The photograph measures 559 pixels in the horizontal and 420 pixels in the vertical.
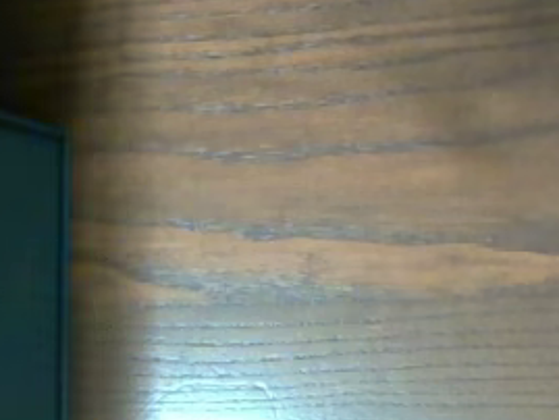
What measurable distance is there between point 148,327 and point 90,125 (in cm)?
7.5

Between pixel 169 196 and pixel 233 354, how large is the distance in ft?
0.192

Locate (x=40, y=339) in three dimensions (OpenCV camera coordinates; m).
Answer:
(-0.078, 0.043, 0.220)

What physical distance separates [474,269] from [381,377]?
45 millimetres

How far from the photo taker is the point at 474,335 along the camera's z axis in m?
0.209

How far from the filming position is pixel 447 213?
212 millimetres

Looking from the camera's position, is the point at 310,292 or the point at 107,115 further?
the point at 107,115

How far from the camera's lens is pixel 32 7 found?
251 mm

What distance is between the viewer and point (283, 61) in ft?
0.744

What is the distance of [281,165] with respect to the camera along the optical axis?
22.6 centimetres

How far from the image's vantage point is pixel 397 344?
214 mm

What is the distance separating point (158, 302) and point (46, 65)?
3.80 inches

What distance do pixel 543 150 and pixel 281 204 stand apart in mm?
84

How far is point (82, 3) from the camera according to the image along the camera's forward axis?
24.6 centimetres

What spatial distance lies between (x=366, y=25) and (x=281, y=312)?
9.8 centimetres

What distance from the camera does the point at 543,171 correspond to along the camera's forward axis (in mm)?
205

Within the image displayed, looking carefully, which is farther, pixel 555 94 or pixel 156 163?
pixel 156 163

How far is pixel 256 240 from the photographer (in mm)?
227

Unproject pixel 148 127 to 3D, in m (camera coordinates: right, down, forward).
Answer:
(-0.046, -0.029, 0.238)

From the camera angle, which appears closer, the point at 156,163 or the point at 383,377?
the point at 383,377

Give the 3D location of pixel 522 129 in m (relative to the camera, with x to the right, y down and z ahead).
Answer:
(0.075, -0.025, 0.207)
